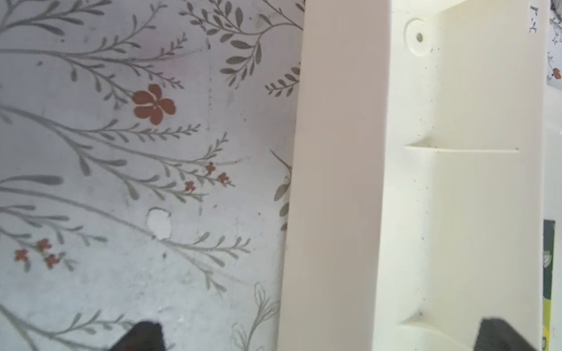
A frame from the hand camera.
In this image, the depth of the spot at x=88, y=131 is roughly fifteen centimetres.
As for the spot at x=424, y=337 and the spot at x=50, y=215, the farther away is the spot at x=424, y=337.
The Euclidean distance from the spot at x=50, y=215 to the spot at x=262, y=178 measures eight centimetres.
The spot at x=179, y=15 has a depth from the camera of sixteen centimetres.
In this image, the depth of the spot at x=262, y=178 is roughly eighteen centimetres.
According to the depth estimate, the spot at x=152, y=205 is sixteen centimetres from the camera.
